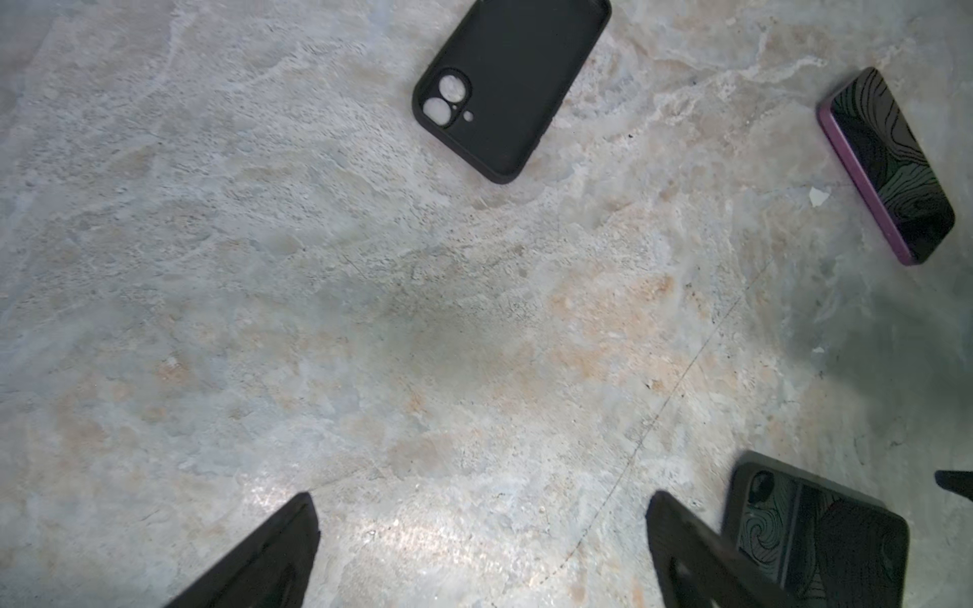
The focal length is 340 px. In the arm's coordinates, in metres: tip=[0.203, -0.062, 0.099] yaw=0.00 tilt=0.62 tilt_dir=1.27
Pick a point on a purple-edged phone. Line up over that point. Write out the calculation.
Purple-edged phone: at (863, 121)
Spot straight below the gripper: (439, 434)
Error right in the picture ≈ 0.333 m
Error up in the picture ≈ 0.210 m
Picture right, in the arm's axes = (cos(yaw), sin(yaw)) = (cos(0.00), sin(0.00)) = (1.000, 0.000)
Picture up, in the arm's axes = (-sin(yaw), cos(yaw)) = (0.000, 1.000)
Move = error right · picture right + error up · picture up = 0.333 · (1.000, 0.000) + 0.210 · (0.000, 1.000) = (0.333, 0.210) m
New position = tip + move = (0.203, -0.062) + (0.333, 0.210) = (0.536, 0.148) m
Length of the move = √(0.333² + 0.210²) = 0.394 m
Lined up before the move (within 0.02 m)? 0.394 ≥ 0.02, so no
